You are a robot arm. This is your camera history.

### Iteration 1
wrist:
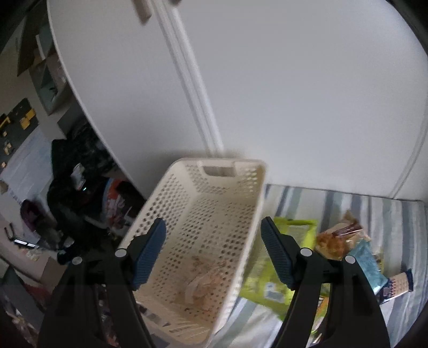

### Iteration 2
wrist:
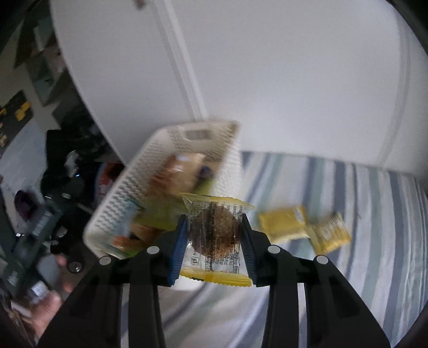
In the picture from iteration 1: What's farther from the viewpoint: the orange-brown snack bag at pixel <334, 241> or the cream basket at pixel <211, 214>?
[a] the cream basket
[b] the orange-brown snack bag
a
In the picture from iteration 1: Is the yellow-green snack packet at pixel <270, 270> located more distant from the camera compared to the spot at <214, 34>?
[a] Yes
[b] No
a
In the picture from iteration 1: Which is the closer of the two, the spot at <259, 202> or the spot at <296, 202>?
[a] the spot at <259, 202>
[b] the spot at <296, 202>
a
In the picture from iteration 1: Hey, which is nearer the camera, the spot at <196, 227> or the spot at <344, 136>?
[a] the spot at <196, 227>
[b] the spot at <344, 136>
b
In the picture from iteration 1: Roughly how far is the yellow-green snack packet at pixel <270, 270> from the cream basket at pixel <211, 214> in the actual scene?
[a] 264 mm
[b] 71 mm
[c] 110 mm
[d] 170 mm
d
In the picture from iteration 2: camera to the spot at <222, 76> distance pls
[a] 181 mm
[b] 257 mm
b
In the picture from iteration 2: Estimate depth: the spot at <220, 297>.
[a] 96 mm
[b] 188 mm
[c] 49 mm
b
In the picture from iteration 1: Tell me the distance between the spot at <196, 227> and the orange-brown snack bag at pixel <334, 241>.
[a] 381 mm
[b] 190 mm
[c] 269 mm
c
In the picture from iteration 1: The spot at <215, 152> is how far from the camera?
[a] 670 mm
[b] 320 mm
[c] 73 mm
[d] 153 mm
b
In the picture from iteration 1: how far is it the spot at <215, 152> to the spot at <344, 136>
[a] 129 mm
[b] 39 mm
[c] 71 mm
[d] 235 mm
d
